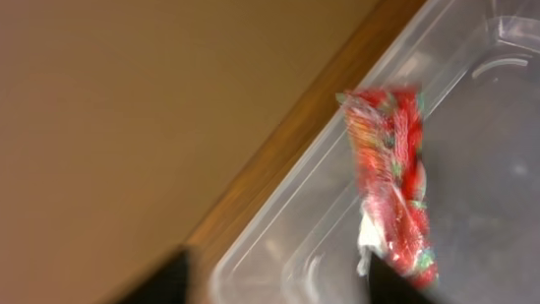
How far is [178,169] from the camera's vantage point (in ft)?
1.125

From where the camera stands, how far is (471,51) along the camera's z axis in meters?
0.271

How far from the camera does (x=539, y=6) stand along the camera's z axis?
210 mm

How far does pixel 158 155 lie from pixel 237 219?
0.127m

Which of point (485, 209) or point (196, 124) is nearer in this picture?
point (485, 209)

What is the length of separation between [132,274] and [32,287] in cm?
10.5

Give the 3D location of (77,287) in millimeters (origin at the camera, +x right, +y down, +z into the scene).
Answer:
(-221, 156, 373)

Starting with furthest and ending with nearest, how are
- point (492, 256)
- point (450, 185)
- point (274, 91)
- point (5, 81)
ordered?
point (274, 91) > point (450, 185) > point (492, 256) > point (5, 81)

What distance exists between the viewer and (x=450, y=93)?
0.278 metres

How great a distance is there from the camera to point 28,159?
0.823 ft

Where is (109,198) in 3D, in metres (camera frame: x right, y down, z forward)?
(-0.157, 0.045, 0.317)

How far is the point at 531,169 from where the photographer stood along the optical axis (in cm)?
23.2

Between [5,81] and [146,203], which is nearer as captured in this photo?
[5,81]

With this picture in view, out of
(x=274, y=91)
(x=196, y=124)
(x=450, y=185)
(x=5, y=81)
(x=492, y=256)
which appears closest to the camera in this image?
(x=5, y=81)

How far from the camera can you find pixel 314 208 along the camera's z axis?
27.8 cm

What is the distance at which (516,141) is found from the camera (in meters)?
0.241

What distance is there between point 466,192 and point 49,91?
326 mm

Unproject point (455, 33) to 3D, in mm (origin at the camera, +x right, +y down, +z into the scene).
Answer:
(150, -95, 249)

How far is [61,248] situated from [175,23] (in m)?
0.251

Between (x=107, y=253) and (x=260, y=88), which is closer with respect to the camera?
(x=260, y=88)

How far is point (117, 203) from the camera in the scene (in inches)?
12.85

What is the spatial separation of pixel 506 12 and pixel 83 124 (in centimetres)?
34.2

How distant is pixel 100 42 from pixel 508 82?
31.8 cm
